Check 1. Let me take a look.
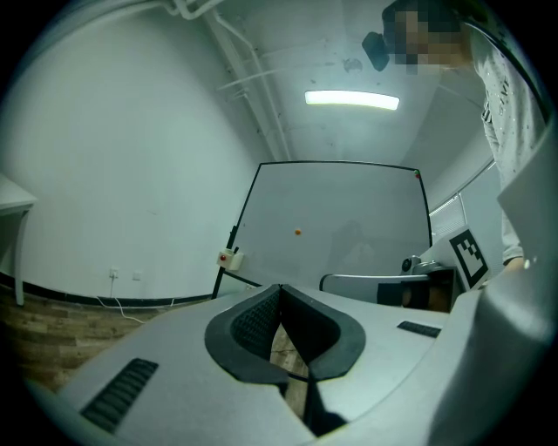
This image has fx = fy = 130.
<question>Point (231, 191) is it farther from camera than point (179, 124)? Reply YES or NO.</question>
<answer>YES</answer>
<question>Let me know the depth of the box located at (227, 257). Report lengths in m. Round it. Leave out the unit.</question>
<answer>0.8</answer>
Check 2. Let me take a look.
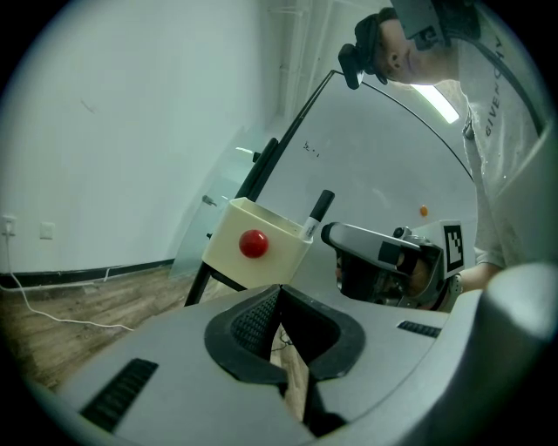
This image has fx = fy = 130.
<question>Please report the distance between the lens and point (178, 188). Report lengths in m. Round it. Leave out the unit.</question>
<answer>1.3</answer>
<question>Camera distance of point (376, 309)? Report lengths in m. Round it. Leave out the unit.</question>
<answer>0.2</answer>
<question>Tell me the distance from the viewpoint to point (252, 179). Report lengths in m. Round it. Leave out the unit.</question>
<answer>0.3</answer>
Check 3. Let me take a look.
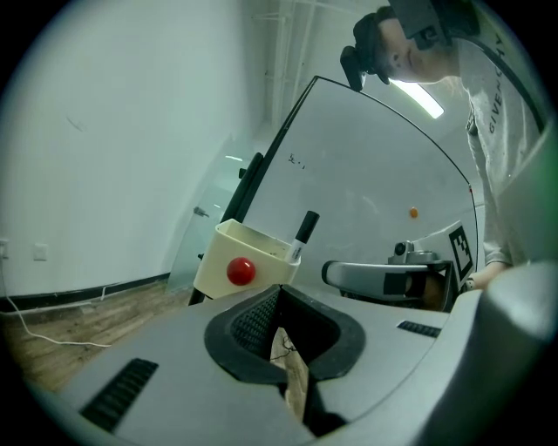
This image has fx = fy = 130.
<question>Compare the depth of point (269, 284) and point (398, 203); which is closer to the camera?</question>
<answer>point (269, 284)</answer>
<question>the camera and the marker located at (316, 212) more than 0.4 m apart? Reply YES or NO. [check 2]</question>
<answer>NO</answer>
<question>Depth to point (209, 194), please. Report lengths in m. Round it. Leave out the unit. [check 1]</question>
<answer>2.0</answer>
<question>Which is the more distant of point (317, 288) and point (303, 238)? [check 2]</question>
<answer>point (317, 288)</answer>
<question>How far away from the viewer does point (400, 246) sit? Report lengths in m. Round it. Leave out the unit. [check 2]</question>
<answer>0.1</answer>
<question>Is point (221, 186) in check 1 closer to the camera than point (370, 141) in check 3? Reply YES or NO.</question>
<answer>NO</answer>
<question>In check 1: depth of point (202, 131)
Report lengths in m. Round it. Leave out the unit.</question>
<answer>1.5</answer>
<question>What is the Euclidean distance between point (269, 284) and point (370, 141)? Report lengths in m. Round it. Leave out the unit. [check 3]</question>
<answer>0.5</answer>
